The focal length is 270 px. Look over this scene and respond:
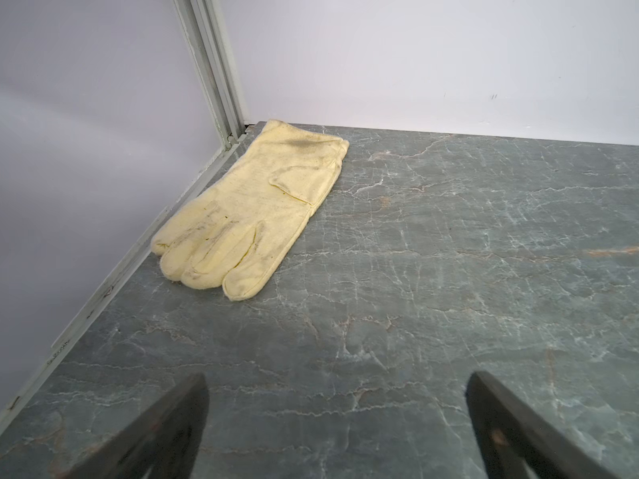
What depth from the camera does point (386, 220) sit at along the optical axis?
27.5cm

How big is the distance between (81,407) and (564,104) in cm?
57.5

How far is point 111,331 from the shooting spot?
21.9cm

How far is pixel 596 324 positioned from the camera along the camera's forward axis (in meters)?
0.189

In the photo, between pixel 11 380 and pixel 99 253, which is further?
pixel 99 253

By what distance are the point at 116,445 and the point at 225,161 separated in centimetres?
35.1

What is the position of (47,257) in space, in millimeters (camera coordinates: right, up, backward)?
(-239, -15, -247)

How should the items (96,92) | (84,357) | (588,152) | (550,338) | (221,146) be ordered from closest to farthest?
(550,338), (84,357), (96,92), (588,152), (221,146)

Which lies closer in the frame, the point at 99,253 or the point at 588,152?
the point at 99,253

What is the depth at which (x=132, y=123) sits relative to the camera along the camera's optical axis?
0.307 metres

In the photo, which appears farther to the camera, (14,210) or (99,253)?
(99,253)

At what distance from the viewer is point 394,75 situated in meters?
0.366

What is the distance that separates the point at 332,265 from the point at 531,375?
159 mm

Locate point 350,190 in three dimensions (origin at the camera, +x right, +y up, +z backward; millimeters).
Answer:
(37, 54, -310)

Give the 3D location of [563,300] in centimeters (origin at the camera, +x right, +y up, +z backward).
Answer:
(19.2, -4.5, -20.3)

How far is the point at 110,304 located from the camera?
9.26 inches

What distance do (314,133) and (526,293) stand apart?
0.298 m

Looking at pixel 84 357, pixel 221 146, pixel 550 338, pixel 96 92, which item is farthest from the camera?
pixel 221 146

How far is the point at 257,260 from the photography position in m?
0.242

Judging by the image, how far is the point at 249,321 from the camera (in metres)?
0.214

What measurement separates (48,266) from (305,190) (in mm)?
242

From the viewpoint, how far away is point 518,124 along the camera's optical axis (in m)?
0.369

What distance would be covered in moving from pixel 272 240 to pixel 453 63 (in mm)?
320
